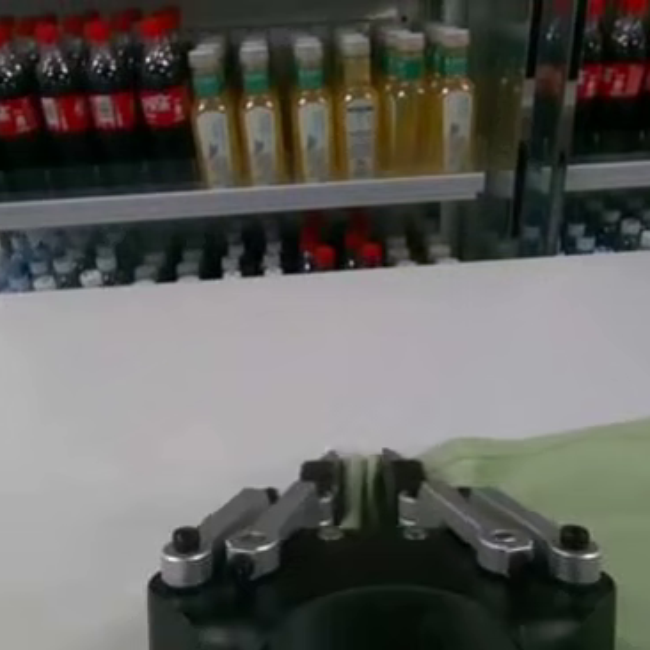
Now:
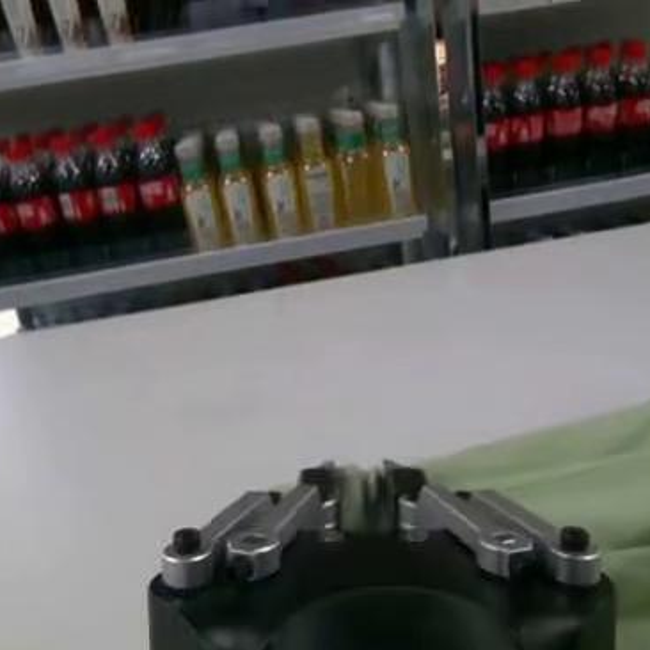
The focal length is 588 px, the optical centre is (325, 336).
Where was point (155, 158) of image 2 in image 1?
[163, 65]
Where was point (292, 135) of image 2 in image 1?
[334, 55]
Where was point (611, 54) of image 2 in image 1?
out of view
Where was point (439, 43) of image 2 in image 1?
out of view
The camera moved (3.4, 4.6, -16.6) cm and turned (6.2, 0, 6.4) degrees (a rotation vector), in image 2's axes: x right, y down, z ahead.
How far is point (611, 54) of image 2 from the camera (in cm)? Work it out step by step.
Same point in image 1: out of view, so can't triangulate
Depth: about 108.1 cm
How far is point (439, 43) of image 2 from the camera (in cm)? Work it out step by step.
Same point in image 1: out of view, so can't triangulate
Depth: about 91.7 cm
